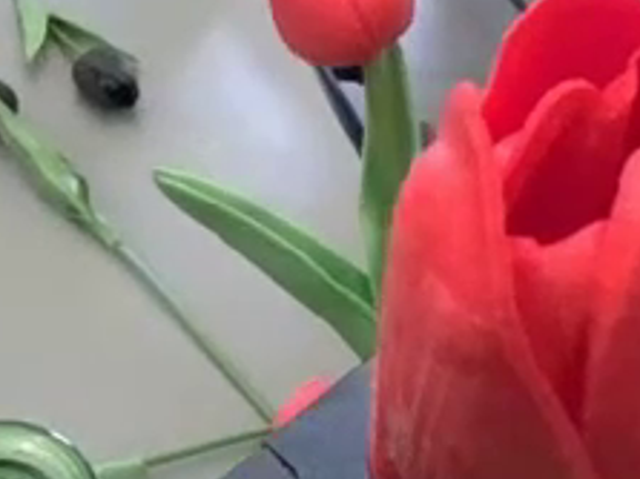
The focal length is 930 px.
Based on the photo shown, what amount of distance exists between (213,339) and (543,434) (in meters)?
0.432

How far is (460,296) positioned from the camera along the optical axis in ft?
0.211

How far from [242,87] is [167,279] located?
207mm

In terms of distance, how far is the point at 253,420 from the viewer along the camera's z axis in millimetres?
459

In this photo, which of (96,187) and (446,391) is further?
(96,187)

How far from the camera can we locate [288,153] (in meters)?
0.630

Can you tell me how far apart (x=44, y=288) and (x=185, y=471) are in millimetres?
123

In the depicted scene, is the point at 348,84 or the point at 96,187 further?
the point at 348,84

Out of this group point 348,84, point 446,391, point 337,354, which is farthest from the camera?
point 348,84

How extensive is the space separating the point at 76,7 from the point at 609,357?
0.670 meters

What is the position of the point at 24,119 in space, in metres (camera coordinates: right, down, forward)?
(-0.169, -0.071, 0.573)

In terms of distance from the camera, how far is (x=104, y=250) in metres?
0.516

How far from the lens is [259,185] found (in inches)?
23.35

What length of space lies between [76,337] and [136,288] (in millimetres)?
45

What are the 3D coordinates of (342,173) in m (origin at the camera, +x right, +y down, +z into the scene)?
(0.017, -0.044, 0.631)

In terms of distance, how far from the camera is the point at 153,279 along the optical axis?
1.664 ft

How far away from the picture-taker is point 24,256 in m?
0.496

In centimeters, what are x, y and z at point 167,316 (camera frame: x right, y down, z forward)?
(-7.5, 3.9, 49.3)

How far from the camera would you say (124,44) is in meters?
0.667

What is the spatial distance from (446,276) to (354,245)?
20.19 inches

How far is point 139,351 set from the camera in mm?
470

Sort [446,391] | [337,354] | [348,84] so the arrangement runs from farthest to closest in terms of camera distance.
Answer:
[348,84]
[337,354]
[446,391]
